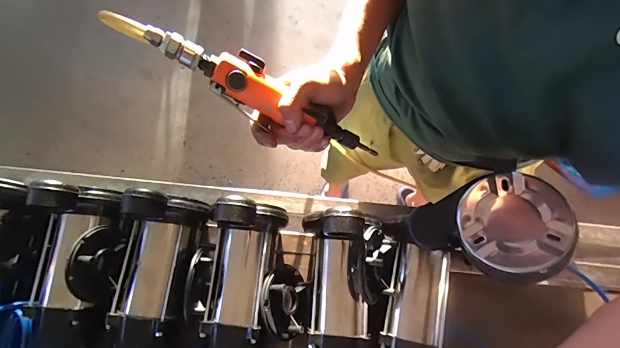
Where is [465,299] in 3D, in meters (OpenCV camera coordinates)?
(0.270, 0.219, 0.587)

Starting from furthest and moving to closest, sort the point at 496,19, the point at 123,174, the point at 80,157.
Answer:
the point at 123,174 > the point at 80,157 > the point at 496,19

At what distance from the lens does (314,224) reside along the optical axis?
50.1 cm

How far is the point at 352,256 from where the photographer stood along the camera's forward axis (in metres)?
0.50

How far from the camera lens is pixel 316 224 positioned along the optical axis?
0.50 metres

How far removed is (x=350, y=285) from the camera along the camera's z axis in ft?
1.64

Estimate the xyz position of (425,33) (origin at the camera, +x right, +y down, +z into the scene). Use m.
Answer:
(0.128, -0.157, 0.376)

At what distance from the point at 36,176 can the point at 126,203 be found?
327 mm

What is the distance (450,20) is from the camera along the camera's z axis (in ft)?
1.08

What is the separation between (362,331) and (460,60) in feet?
1.22

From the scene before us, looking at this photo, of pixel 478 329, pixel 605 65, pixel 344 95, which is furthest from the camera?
pixel 478 329

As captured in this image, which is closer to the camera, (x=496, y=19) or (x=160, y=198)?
(x=496, y=19)

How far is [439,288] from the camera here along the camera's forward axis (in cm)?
49.2

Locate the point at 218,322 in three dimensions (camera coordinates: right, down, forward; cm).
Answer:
(-12.8, 20.8, 47.0)

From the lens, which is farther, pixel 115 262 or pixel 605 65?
pixel 115 262

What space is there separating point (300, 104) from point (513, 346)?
0.53 metres

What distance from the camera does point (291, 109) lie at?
32.8 centimetres

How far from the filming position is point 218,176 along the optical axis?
5.047 feet

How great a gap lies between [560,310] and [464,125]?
14.24 inches

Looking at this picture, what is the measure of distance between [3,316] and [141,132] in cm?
112.0

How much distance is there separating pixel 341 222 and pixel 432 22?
254 mm

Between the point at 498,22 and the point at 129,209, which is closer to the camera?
the point at 498,22

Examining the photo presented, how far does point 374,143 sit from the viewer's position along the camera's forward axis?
0.66 meters
